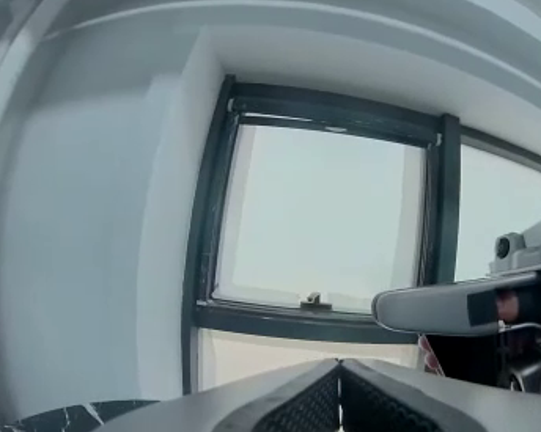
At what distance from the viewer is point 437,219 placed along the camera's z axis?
2.392ft

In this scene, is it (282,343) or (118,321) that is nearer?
(118,321)

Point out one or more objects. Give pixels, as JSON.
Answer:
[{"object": "large window", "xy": [318, 222]}]

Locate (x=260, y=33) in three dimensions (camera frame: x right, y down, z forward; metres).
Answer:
(-0.057, -0.552, 0.659)

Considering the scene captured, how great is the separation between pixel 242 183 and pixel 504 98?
1005 millimetres

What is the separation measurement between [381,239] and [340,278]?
0.22m

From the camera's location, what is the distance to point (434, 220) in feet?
2.42

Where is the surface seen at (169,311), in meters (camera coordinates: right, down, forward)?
(-0.319, 0.281, 0.697)

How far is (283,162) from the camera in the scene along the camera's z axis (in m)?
0.92

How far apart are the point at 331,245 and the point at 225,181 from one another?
45.4cm

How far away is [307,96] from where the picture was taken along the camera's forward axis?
2.887 ft

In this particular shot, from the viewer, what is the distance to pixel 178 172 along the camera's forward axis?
2.341 ft

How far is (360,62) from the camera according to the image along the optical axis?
671 millimetres

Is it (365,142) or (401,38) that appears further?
(365,142)

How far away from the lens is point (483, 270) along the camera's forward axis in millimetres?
694

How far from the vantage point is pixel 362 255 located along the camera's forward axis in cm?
83.5

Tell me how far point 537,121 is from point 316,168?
35.97 inches

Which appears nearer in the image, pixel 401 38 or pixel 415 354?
pixel 401 38
